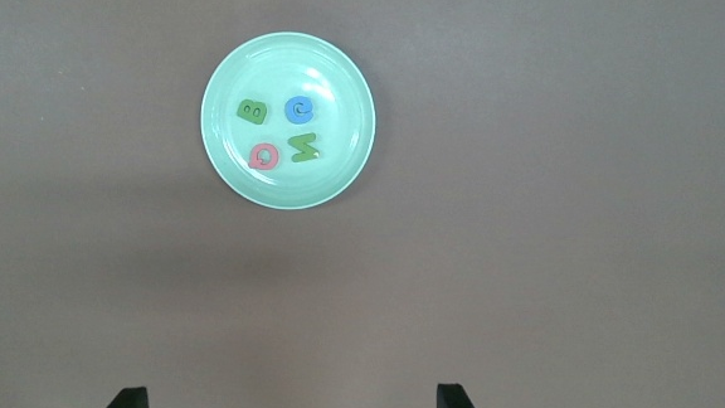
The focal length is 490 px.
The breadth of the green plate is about 19.7 centimetres.
